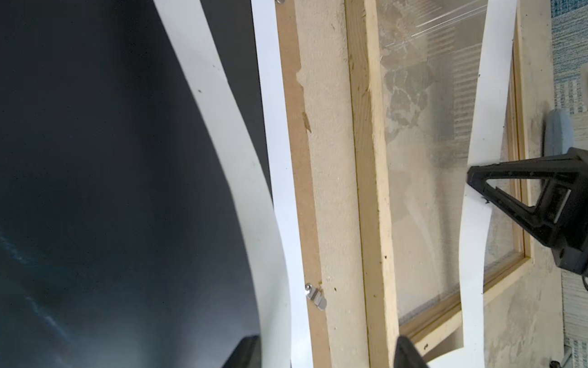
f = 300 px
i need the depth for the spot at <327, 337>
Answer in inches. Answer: about 8.5 inches
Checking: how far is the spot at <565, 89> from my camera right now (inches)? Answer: about 22.2 inches
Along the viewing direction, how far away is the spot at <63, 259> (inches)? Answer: about 5.5 inches
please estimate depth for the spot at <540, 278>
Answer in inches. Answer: about 19.0 inches
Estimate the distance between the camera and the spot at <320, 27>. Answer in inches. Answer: about 8.7 inches
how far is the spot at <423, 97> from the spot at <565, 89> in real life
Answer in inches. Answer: about 20.4 inches
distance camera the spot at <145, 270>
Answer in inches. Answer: about 6.1 inches
